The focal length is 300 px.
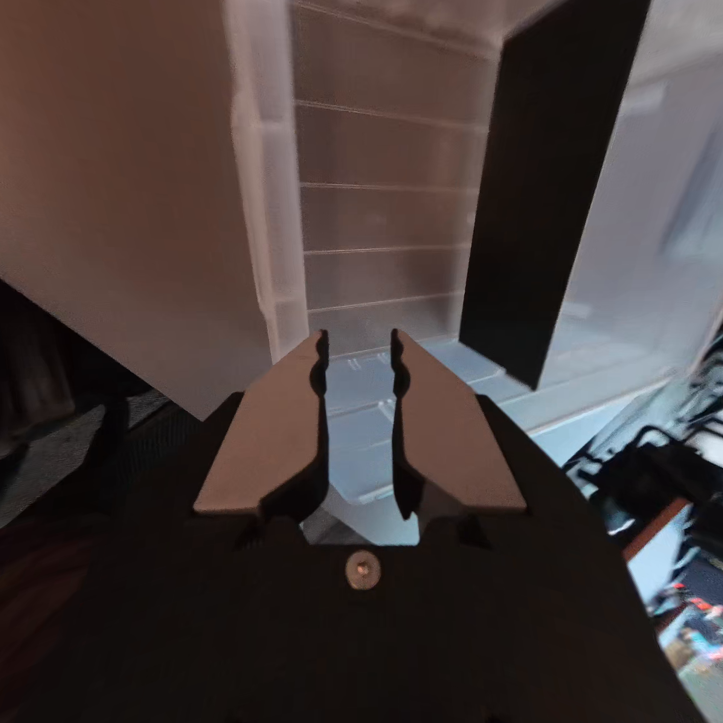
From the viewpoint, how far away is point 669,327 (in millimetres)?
389

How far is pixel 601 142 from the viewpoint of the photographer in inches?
5.09

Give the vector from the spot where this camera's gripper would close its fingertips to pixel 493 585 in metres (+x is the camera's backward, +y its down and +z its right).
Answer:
(0.105, 0.050, 0.021)

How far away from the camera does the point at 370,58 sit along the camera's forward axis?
14.8cm

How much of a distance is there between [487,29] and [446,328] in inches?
6.73

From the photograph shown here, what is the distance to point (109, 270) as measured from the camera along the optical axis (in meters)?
0.139

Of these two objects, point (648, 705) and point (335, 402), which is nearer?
point (648, 705)

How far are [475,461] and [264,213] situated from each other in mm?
134

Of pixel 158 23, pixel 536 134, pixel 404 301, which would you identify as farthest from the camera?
pixel 404 301

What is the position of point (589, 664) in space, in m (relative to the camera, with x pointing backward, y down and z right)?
(-0.040, 0.040, 0.030)

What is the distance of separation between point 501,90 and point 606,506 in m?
1.949

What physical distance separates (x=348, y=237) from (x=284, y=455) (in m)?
0.142

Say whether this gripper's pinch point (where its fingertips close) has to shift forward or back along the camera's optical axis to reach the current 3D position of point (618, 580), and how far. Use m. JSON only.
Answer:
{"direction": "back", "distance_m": 0.101}

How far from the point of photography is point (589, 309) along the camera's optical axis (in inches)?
11.97

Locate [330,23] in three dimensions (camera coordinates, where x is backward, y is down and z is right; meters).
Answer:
(-0.137, -0.152, -0.014)

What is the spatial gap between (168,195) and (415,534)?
1.209 ft

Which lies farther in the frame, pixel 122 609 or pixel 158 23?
pixel 158 23

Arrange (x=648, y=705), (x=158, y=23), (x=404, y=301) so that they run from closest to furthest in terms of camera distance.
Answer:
1. (x=648, y=705)
2. (x=158, y=23)
3. (x=404, y=301)

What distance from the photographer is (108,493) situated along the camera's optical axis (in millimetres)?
237

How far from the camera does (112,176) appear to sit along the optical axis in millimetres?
127

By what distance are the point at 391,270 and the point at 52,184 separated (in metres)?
0.163

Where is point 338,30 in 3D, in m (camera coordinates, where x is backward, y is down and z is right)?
(-0.139, -0.152, -0.010)

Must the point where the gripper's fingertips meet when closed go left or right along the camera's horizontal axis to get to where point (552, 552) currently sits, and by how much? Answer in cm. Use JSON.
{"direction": "right", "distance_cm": 3.5}

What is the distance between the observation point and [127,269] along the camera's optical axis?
0.142 m

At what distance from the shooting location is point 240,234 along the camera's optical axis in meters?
0.155

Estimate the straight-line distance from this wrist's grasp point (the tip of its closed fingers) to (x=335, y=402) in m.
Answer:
0.084
